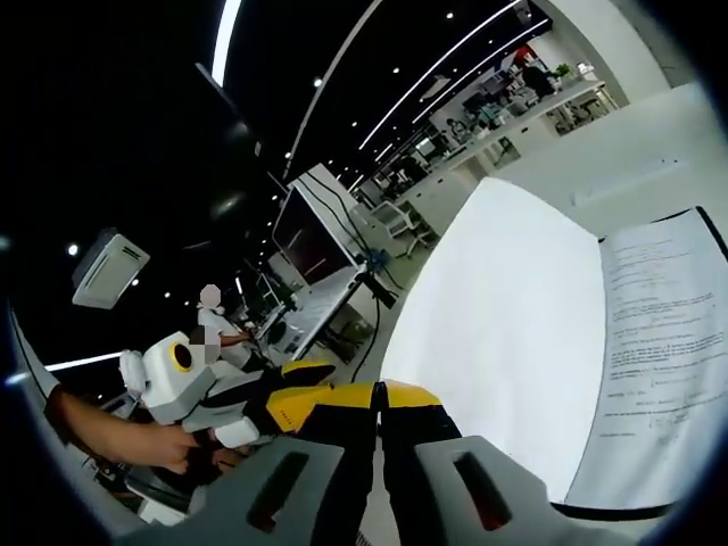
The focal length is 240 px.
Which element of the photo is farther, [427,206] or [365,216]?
[365,216]

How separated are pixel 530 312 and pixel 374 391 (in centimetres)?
24.4

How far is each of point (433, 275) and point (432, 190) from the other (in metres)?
2.22

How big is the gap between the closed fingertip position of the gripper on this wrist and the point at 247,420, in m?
0.10

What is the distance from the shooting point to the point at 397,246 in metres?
3.45

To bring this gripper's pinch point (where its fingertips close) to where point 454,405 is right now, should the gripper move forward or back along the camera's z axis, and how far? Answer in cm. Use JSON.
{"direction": "forward", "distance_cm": 10.5}

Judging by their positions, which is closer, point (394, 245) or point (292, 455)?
point (292, 455)

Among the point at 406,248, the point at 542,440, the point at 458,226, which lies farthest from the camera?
the point at 406,248

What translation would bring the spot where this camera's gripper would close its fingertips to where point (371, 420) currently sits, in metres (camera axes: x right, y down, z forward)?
(-0.005, -0.012, -0.051)

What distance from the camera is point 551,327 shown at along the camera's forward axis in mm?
204

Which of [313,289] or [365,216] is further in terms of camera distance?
[365,216]

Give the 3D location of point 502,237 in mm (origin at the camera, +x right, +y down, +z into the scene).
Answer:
(272, -87, 451)

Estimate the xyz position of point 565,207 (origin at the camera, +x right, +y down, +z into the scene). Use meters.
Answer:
(0.361, -0.133, 0.329)

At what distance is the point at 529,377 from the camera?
18.3 cm

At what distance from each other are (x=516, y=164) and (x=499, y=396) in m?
0.91

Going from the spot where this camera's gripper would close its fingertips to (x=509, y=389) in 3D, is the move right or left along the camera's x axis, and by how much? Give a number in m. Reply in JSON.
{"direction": "right", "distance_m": 0.130}

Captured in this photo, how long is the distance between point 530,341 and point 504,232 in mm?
313

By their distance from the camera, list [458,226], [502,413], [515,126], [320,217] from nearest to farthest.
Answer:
1. [502,413]
2. [320,217]
3. [458,226]
4. [515,126]

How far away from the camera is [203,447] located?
123mm

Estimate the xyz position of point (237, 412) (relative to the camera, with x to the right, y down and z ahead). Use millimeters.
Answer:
(-101, 99, 136)

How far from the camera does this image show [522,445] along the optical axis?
0.13 metres

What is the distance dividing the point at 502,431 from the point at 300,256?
63.9 centimetres

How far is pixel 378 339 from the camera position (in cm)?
51.2

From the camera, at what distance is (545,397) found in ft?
0.49

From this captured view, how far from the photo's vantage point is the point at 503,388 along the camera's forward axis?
19.9 centimetres

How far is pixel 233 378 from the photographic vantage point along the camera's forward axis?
0.19m

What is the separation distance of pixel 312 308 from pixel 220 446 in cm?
45.9
